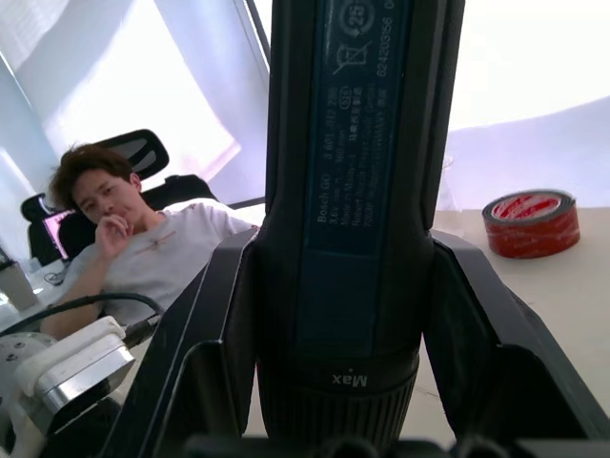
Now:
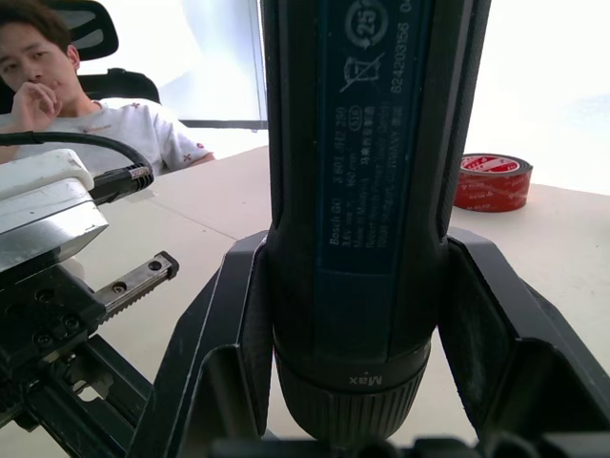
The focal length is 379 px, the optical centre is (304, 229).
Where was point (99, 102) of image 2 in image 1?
[162, 211]
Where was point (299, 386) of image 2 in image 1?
on the gripper
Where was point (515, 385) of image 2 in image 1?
on the gripper
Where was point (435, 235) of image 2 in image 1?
on the gripper
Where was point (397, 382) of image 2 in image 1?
on the gripper
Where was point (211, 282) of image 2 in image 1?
on the gripper
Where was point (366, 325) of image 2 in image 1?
on the gripper
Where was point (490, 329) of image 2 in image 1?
on the gripper
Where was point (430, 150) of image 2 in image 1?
on the gripper
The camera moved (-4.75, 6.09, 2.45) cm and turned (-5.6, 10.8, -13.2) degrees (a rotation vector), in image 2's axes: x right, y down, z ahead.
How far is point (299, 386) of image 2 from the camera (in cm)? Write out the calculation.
Same point in image 1: it moves with the camera, so can't triangulate
Estimated depth: about 8.4 cm
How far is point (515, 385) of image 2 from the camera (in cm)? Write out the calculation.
Same point in image 1: it moves with the camera, so can't triangulate
Estimated depth: about 6.0 cm
